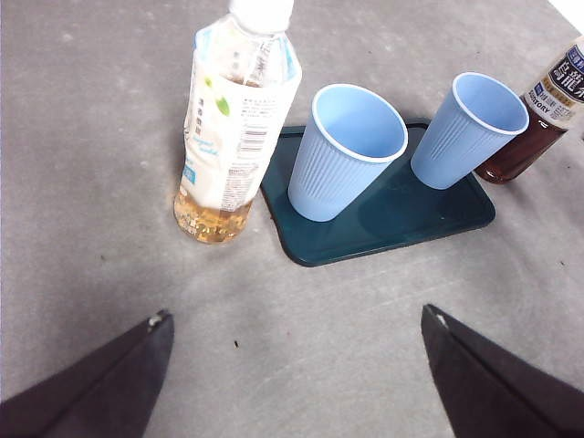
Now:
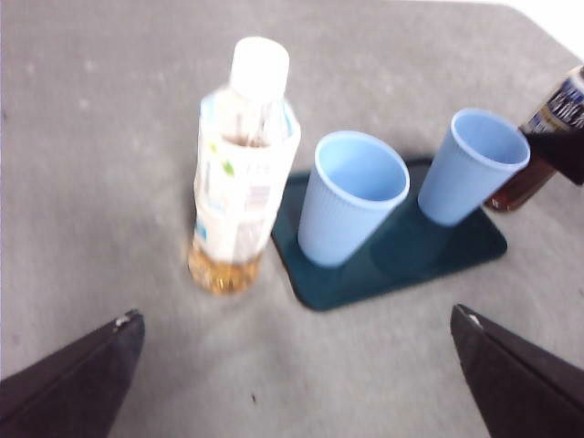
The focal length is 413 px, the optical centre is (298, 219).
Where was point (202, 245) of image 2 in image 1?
[189, 190]
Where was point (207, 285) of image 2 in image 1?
[193, 232]
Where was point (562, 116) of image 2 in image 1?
[566, 85]
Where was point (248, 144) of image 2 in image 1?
[245, 83]
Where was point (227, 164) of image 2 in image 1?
[222, 102]
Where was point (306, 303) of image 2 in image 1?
[292, 256]
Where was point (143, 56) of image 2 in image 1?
out of view
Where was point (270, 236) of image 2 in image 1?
[260, 187]
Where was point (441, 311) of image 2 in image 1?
[425, 273]
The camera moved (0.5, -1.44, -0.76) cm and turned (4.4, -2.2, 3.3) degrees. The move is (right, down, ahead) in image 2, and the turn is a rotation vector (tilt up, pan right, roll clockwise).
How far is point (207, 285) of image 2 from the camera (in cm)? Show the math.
Match in image 1: (193, 232)
Lens distortion: small
Without the rotation = (193, 232) rotated by (-4.4, 2.2, -3.3) degrees = (211, 269)
Disparity in y = 269 - 285 = -16 px
Pixels from centre = 269 - 219 = 50 px
Depth = (focal length * move down - pixels from centre * move ahead) / disparity = (413 * (-1.44) - 50 * (-0.76)) / (-16) = (-594.72 - (-38)) / (-16) = -556.72 / (-16) = 34.8 cm
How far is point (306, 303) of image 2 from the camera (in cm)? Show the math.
Match in image 1: (292, 256)
Lens distortion: small
Without the rotation = (292, 256) rotated by (-4.4, 2.2, -3.3) degrees = (311, 288)
Disparity in y = 288 - 303 = -15 px
Pixels from centre = 288 - 219 = 69 px
Depth = (focal length * move down - pixels from centre * move ahead) / disparity = (413 * (-1.44) - 69 * (-0.76)) / (-15) = (-594.72 - (-52.44)) / (-15) = -542.28 / (-15) = 36.2 cm
